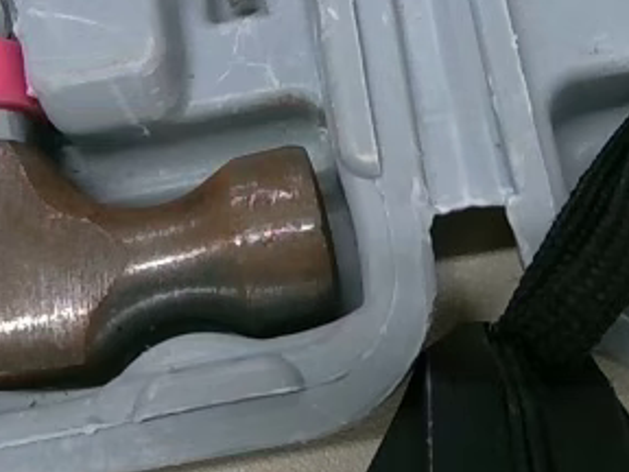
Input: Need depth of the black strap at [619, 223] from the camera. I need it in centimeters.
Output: 8.1
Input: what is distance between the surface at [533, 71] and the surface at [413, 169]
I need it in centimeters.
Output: 1.5
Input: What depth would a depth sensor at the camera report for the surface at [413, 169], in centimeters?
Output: 8.5
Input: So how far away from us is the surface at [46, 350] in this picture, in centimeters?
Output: 8.6
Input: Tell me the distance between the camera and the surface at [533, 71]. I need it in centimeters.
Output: 8.4
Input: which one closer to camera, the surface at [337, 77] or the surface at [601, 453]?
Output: surface at [601, 453]
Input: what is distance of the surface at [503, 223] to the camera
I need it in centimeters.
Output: 8.9
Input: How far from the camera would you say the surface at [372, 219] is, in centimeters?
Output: 8.5
